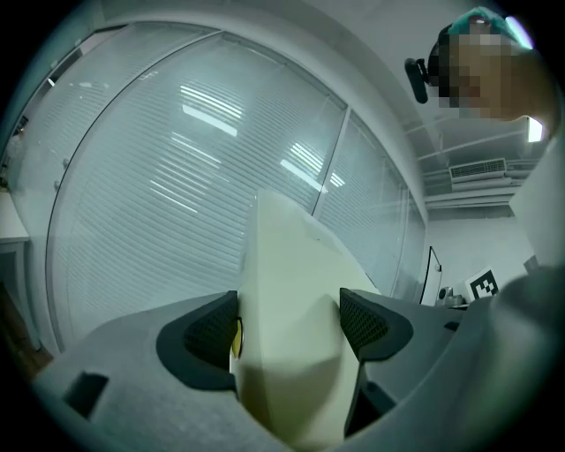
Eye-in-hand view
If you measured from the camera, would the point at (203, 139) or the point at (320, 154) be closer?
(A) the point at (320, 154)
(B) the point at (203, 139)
(B)
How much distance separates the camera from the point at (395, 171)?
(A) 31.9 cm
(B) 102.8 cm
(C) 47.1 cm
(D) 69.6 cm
(B)
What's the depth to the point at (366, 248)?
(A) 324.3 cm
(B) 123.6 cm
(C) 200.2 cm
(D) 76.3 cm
(D)
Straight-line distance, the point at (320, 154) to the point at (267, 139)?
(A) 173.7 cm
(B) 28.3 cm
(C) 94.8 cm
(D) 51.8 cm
(B)
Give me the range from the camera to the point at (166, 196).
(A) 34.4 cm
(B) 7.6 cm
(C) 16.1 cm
(A)
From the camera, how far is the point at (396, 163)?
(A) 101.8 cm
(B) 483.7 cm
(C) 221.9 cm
(A)
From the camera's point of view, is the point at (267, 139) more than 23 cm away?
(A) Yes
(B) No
(A)
